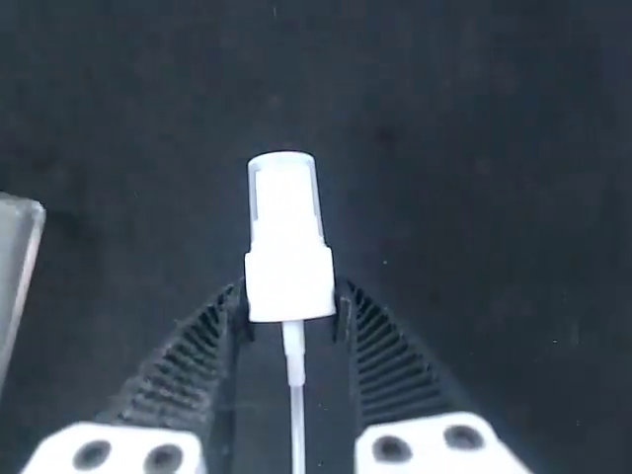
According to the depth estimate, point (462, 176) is 19.4 centimetres from the camera.
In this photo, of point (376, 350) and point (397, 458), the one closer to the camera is point (397, 458).
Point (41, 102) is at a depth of 19.5 centimetres.
